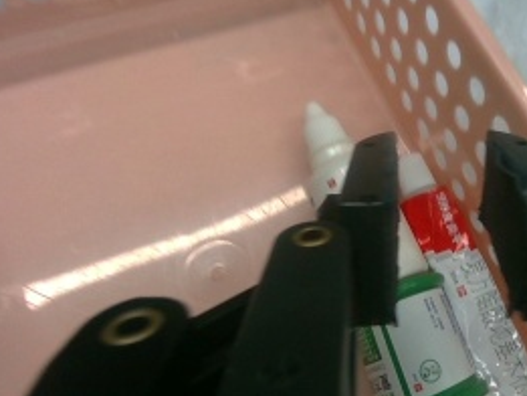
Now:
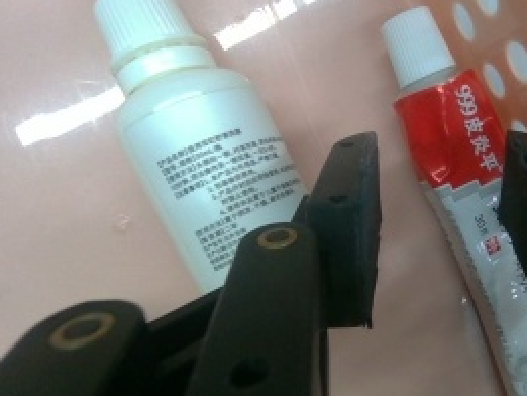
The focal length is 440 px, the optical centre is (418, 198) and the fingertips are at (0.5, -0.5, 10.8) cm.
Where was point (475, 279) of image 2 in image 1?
[451, 316]
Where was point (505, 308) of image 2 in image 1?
[473, 335]
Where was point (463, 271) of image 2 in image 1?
[443, 313]
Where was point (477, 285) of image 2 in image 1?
[452, 320]
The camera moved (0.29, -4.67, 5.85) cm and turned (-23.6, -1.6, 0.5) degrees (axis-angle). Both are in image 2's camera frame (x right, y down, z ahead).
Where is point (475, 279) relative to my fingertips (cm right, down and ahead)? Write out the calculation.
Match in image 1: (451, 316)
Lens distortion: small
Corrected for the turn = (451, 316) rotated by (23.6, 1.6, -0.5) degrees = (463, 131)
Disparity in y = 131 - 279 = -148 px
Pixels from centre = 131 - 198 = -67 px
Depth = (focal length * move down - pixels from centre * move ahead) / disparity = (440 * (-4.67) - (-67) * 5.85) / (-148) = (-2054.8 - (-391.95)) / (-148) = -1662.85 / (-148) = 11.2 cm
Right of the camera = (x - centre x) * depth / focal length = (475 - 418) * 11.2 / 440 = 1.5 cm
Down from the camera = (y - centre y) * depth / focal length = (279 - 198) * 11.2 / 440 = 2.1 cm
From the fingertips = (right, down, depth) - fingertips = (1.5, 2.1, 11.2) - (0.5, -0.5, 10.8) = (1.0, 2.6, 0.4) cm
Between the fingers? no
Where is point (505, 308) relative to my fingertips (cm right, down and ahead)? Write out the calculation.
Match in image 1: (473, 335)
Lens distortion: small
Corrected for the turn = (473, 335) rotated by (23.6, 1.6, -0.5) degrees = (484, 149)
Disparity in y = 149 - 308 = -159 px
Pixels from centre = 149 - 198 = -49 px
Depth = (focal length * move down - pixels from centre * move ahead) / disparity = (440 * (-4.67) - (-49) * 5.85) / (-159) = (-2054.8 - (-286.65)) / (-159) = -1768.15 / (-159) = 11.1 cm
Right of the camera = (x - centre x) * depth / focal length = (505 - 418) * 11.1 / 440 = 2.2 cm
Down from the camera = (y - centre y) * depth / focal length = (308 - 198) * 11.1 / 440 = 2.8 cm
From the fingertips = (right, down, depth) - fingertips = (2.2, 2.8, 11.1) - (0.5, -0.5, 10.8) = (1.7, 3.3, 0.3) cm
Between the fingers? no
